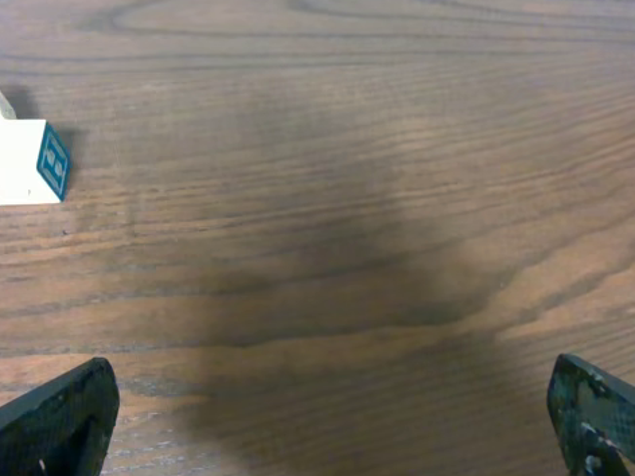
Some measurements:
Pixel x=300, y=109 — depth? Answer in centimeters. Number only. 26.9
How far into the scene is pixel x=406, y=70, counting from the camera? Answer in centimeters. Number only. 29.5
How far does pixel x=440, y=336 lie from the point of view of this shot? Answer in centimeters. Number only. 21.1
Camera distance of pixel x=361, y=354? Answer in centimeters. Number only. 20.4
Determine the distance from pixel x=361, y=354 to pixel x=440, y=336. Answer in centimeters. Number only. 4.1
Quick one: depth of pixel x=207, y=393? Answer in centimeters. Number only. 19.0
How do pixel x=518, y=53 and pixel x=59, y=326 compare, which is closer to the camera? pixel x=59, y=326
